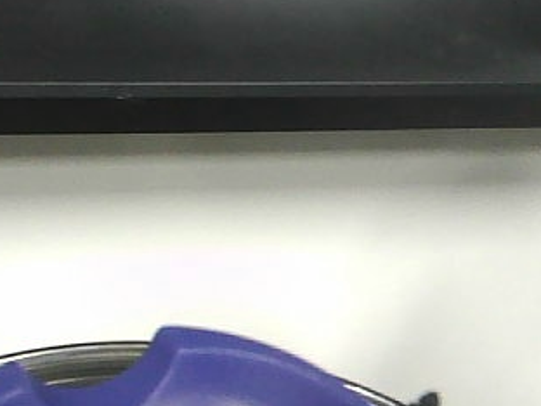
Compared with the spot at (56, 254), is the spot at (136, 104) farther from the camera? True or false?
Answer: false
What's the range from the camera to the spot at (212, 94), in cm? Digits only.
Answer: 37
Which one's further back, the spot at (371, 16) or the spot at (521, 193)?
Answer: spot at (521, 193)
